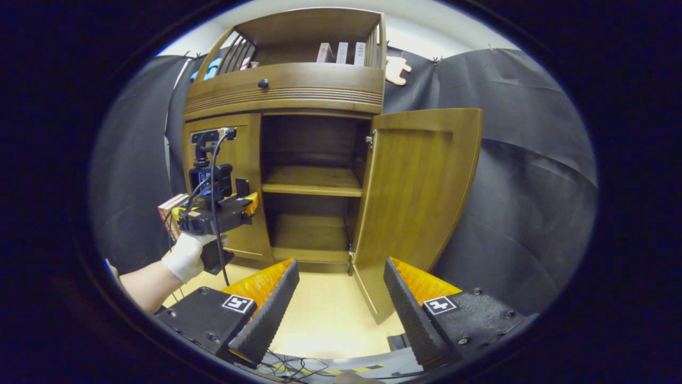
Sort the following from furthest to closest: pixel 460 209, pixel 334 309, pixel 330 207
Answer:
pixel 330 207, pixel 334 309, pixel 460 209

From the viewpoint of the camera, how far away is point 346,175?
1.948 feet

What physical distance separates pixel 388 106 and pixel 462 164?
92.9 cm

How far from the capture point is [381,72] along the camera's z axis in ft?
1.044

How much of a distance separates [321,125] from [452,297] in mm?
724

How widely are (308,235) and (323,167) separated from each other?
317 millimetres

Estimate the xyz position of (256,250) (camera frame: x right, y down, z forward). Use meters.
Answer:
(-0.293, 0.208, 0.496)

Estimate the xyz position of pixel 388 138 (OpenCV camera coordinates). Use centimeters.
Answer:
(9.3, -13.3, 32.0)

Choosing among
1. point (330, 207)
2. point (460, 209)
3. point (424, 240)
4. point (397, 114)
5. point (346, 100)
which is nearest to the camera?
point (460, 209)

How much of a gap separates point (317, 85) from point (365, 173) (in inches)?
11.49

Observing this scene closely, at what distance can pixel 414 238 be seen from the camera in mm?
246

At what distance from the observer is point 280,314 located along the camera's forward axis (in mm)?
84

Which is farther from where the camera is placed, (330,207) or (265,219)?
(330,207)

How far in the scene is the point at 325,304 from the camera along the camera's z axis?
453 mm

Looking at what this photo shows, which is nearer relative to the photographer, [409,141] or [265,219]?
[409,141]

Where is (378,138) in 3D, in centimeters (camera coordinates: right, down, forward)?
(8.1, -15.2, 36.6)

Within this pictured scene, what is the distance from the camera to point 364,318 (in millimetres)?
405

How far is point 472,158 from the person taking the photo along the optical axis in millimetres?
137

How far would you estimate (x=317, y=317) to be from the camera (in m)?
0.394

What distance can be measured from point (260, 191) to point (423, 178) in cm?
38.9

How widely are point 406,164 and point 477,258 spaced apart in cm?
72.6

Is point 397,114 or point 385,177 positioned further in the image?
point 385,177

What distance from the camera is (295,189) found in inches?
16.95
